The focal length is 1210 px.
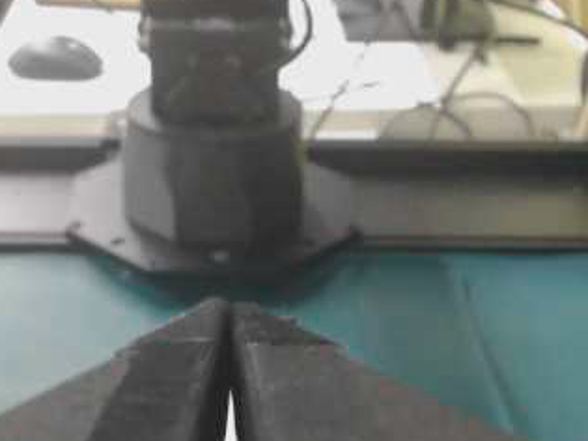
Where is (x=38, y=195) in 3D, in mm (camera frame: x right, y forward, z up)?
(-177, 832, 18)

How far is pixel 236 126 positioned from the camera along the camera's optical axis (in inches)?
27.97

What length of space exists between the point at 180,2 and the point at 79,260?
0.182 metres

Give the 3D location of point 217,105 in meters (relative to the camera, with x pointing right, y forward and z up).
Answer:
(-0.044, 0.699, 0.066)

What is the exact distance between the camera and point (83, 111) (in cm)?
128.4

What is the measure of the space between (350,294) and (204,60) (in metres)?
0.167

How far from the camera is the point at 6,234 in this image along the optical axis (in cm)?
76.7

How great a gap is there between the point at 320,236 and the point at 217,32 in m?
0.166

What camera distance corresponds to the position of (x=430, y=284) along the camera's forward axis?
2.461 ft

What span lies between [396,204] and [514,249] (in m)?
0.096

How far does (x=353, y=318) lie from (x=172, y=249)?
0.120 metres

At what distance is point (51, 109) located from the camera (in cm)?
127.9

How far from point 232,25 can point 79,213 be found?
0.184m

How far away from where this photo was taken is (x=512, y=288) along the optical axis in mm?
753

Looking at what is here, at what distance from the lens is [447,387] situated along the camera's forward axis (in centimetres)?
65.3

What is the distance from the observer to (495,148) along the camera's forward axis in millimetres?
930

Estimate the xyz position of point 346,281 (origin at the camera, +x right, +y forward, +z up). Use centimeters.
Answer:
(3.2, 74.8, -3.7)

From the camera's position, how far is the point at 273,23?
0.673m
